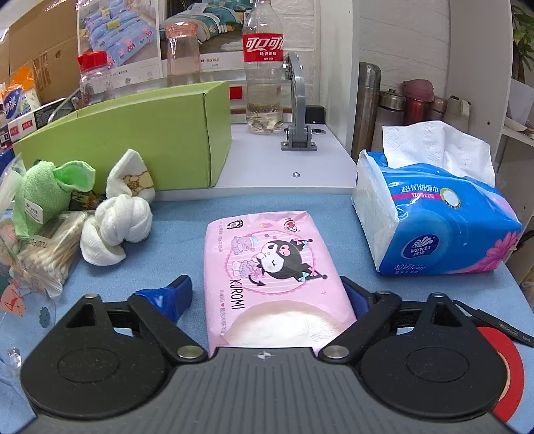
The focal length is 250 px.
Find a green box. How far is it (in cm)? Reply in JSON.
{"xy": [179, 128], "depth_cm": 19.7}
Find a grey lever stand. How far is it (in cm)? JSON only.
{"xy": [299, 133], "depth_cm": 30.4}
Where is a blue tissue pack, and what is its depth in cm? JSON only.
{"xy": [427, 220], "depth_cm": 12.6}
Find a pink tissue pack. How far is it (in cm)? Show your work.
Position in the image: (273, 286)
Endpoints: (204, 287), (340, 279)
Apparent span = √((340 - 204)² + (287 - 279)²) = 136 px
True span ≈ 6.8 cm
Depth = focal length · true span / apparent span = 250 · 6.8 / 136 = 12.5 cm
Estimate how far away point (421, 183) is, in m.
0.140
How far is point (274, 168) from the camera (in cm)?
27.2
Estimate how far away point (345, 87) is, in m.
0.302
